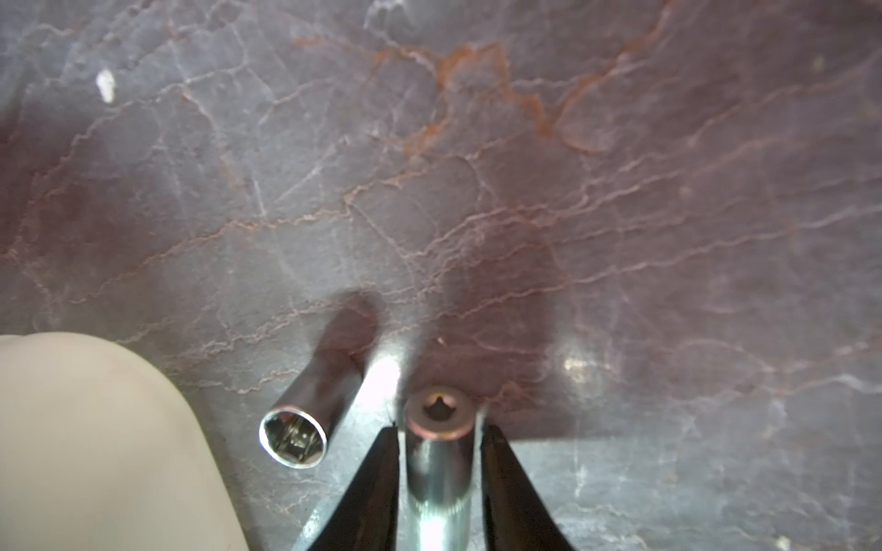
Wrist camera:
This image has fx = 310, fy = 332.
- What's the distance between the gripper's fingertips and the held-position socket located at x=438, y=478?
- 13 millimeters
